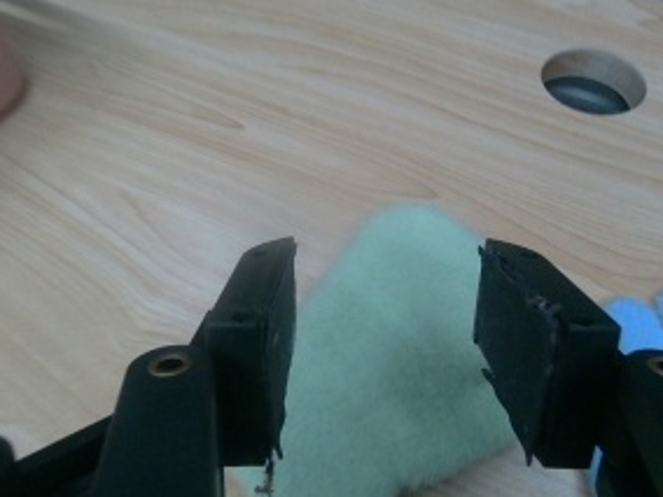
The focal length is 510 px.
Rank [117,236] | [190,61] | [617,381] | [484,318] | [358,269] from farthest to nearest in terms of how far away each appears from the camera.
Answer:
[190,61] > [117,236] > [358,269] > [484,318] > [617,381]

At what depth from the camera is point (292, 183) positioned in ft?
0.74

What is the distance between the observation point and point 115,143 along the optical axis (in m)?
0.24

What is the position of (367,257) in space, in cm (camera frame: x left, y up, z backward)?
(-1.2, -0.3, -17.4)

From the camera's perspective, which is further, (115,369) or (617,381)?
(115,369)

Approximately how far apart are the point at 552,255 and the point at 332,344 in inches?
3.89

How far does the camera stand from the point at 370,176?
0.23 metres

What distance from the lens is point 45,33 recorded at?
0.29 m

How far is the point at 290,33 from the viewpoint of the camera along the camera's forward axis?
0.931 ft

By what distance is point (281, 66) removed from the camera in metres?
0.27

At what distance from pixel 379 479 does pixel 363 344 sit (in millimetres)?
41

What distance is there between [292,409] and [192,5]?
0.847 feet

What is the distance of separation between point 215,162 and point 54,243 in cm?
7.6

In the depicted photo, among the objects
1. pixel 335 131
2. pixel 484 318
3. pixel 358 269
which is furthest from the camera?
pixel 335 131

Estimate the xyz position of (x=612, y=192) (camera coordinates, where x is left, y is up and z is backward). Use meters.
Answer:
(-0.120, 0.024, -0.214)

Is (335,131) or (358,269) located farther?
(335,131)

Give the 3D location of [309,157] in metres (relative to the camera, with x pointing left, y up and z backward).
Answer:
(0.010, 0.041, -0.232)

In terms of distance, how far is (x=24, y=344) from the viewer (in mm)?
188

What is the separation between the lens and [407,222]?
0.18m

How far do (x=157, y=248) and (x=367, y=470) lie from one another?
12.7 cm

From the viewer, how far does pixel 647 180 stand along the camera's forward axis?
0.710 feet

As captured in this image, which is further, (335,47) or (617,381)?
(335,47)

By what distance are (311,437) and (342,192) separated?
4.46 inches
